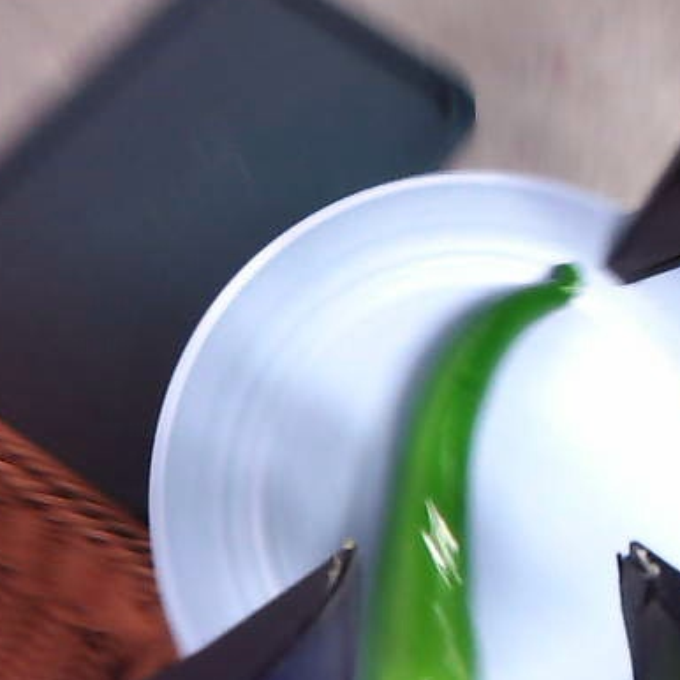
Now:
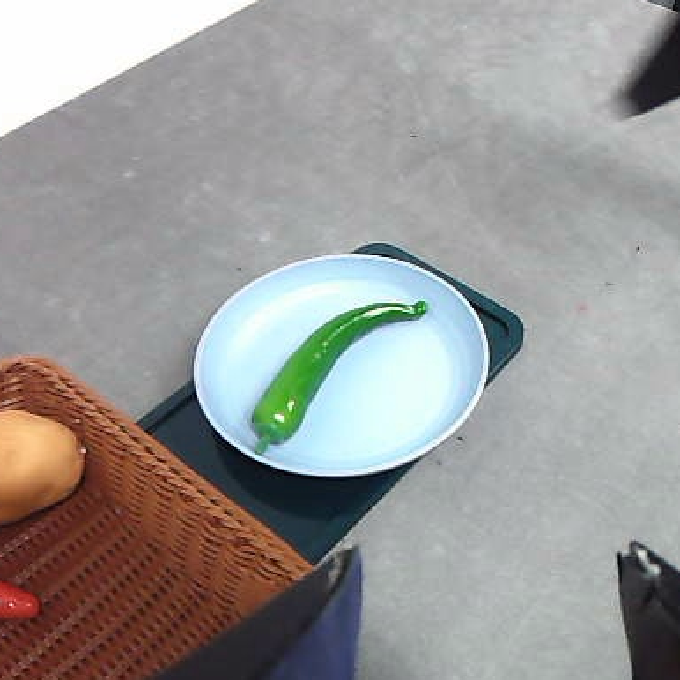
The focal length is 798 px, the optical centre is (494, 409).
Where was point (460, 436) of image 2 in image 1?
hidden
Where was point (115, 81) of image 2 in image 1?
out of view
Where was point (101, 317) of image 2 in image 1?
out of view
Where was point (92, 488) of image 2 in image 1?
out of view
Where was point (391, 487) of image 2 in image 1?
hidden
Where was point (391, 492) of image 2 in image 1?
hidden
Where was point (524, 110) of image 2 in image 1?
out of view
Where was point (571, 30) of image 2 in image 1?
out of view
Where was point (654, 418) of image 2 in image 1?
hidden
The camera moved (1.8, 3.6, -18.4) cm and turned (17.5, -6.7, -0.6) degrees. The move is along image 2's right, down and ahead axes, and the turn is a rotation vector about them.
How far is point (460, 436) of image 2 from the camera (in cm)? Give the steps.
In image 1: hidden, so can't triangulate
Depth by eye ≈ 55.4 cm
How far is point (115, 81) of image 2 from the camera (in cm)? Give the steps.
In image 1: out of view, so can't triangulate
Depth by eye ≈ 77.6 cm
